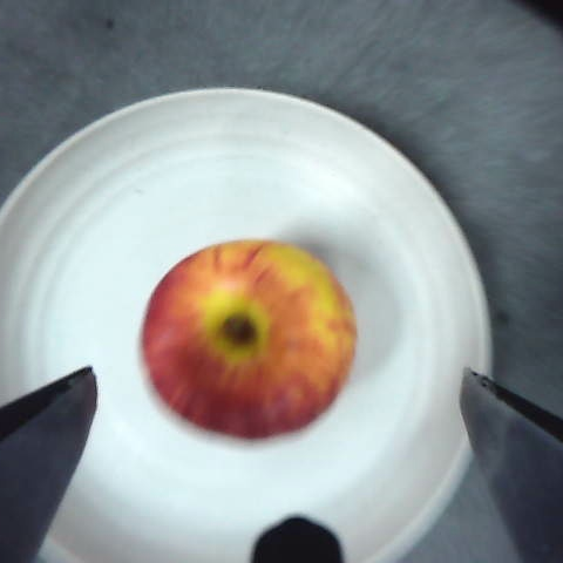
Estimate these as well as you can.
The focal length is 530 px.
**Question:** Would lining up on the apple at 248,338 mean heading right?
**Answer:** no

**Question:** How far does the TCP still need to travel forward to reach the level of the apple at 248,338? Tell me briefly.
**Answer:** That'd be 2.1 cm.

